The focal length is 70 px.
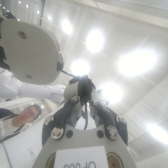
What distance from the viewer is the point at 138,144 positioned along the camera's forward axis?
12.557ft

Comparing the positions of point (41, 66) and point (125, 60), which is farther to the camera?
point (125, 60)

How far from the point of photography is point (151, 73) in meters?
3.50

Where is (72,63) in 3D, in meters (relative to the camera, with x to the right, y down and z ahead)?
(-0.758, -1.349, 4.679)

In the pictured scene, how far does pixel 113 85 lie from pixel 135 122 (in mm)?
2299

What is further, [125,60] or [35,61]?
[125,60]

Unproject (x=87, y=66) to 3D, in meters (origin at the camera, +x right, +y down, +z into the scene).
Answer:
(0.215, -1.135, 4.417)

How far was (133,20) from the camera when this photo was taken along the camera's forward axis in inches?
130.26

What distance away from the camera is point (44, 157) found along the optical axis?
51 millimetres

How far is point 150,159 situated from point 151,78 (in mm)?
3885

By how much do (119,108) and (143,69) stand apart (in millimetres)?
2639

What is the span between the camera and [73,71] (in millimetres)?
4774

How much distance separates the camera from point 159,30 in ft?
9.69

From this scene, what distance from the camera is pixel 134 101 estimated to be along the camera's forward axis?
4053 millimetres

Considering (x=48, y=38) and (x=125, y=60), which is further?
(x=125, y=60)

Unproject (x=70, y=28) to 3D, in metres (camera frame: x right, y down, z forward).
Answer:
(-0.801, -3.262, 4.190)

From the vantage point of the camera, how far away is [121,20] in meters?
3.45

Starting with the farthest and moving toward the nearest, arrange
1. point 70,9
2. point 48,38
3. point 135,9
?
point 70,9
point 135,9
point 48,38

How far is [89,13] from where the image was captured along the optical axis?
3810 mm

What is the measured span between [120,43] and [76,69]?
2883 millimetres

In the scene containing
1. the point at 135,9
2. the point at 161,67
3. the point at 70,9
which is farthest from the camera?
the point at 70,9

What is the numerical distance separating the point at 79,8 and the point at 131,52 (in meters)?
3.71

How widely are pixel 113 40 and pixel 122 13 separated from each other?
1.20 metres
